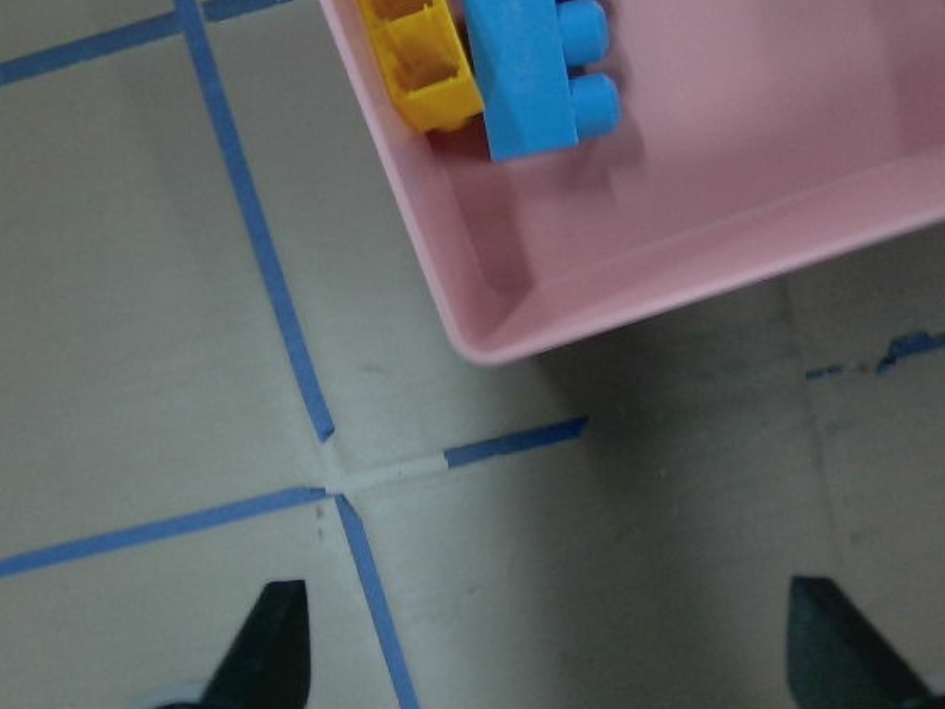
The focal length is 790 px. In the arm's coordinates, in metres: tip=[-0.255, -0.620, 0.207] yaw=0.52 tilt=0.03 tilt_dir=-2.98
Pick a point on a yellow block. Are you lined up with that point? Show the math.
Yellow block: at (416, 46)
Going straight down, the gripper lands at: (534, 374)
Gap right in the image ≈ -0.046 m
Gap up in the image ≈ 0.144 m
Image right, in the arm's axes = (cos(yaw), sin(yaw)) = (cos(0.52), sin(0.52)) = (0.868, 0.497)
Image up, in the arm's axes = (-sin(yaw), cos(yaw)) = (-0.497, 0.868)
Move = gap right × image right + gap up × image up = -0.046 × (0.868, 0.497) + 0.144 × (-0.497, 0.868) = (-0.111, 0.102) m
Target = tip + move = (-0.255, -0.620) + (-0.111, 0.102) = (-0.366, -0.518) m
Length of the move = √((-0.111)² + 0.102²) = 0.151 m
Lined up (within 0.02 m)? 0.151 ≥ 0.02, so no
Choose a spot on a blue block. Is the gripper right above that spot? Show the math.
Blue block: at (526, 38)
Going straight down, the gripper lands at: (534, 374)
Gap right in the image ≈ -0.003 m
Gap up in the image ≈ 0.150 m
Image right, in the arm's axes = (cos(yaw), sin(yaw)) = (cos(0.52), sin(0.52)) = (0.868, 0.497)
Image up, in the arm's axes = (-sin(yaw), cos(yaw)) = (-0.497, 0.868)
Move = gap right × image right + gap up × image up = -0.003 × (0.868, 0.497) + 0.150 × (-0.497, 0.868) = (-0.077, 0.129) m
Target = tip + move = (-0.255, -0.620) + (-0.077, 0.129) = (-0.332, -0.491) m
Length of the move = √((-0.077)² + 0.129²) = 0.150 m
Lined up (within 0.02 m)? 0.150 ≥ 0.02, so no
